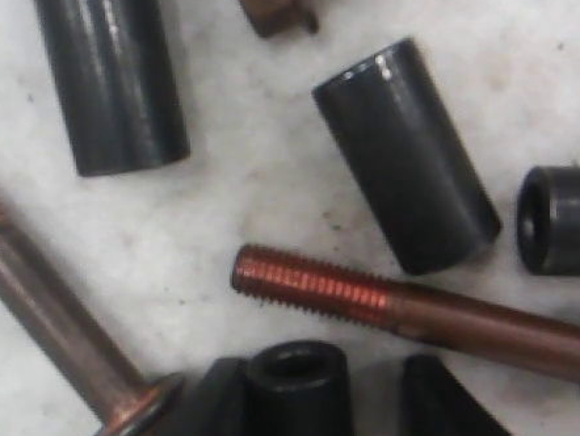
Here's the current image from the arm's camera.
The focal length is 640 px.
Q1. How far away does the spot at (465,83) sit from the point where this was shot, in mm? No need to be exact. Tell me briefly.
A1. About 106 mm from the camera.

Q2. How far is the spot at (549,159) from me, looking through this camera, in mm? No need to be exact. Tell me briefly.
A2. Close to 108 mm.

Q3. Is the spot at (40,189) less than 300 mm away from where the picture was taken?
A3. yes

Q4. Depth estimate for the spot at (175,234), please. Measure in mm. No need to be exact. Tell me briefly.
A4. The depth is 115 mm.

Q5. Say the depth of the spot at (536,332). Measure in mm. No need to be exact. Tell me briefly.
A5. Roughly 105 mm from the viewpoint.

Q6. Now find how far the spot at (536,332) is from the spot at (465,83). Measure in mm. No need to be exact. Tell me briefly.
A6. Approximately 43 mm.

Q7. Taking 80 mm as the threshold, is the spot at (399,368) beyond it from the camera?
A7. yes

